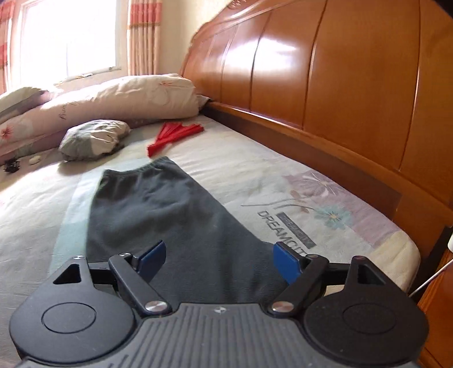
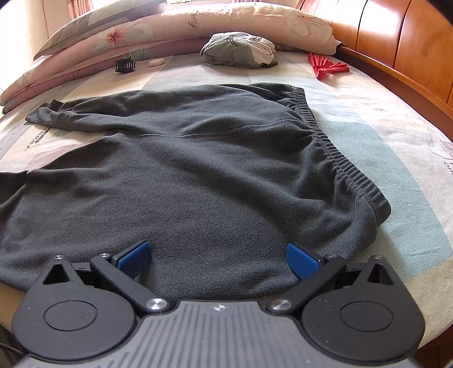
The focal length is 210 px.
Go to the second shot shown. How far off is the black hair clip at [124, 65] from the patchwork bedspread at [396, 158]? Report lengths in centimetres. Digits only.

77.5

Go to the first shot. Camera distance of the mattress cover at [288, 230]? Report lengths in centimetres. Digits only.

25.8

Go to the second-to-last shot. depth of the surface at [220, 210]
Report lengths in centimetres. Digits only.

26.0

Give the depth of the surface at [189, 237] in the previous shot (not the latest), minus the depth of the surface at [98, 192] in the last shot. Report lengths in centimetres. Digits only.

3.4

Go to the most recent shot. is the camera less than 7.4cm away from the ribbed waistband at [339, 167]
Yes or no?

No.

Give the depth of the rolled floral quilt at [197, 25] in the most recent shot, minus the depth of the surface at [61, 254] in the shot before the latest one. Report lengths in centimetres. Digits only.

37.2

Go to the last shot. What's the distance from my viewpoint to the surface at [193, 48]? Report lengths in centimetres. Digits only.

67.8

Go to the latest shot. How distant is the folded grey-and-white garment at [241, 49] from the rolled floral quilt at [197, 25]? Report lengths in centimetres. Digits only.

32.0

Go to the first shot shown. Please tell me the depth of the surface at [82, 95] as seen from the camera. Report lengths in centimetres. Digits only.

70.2

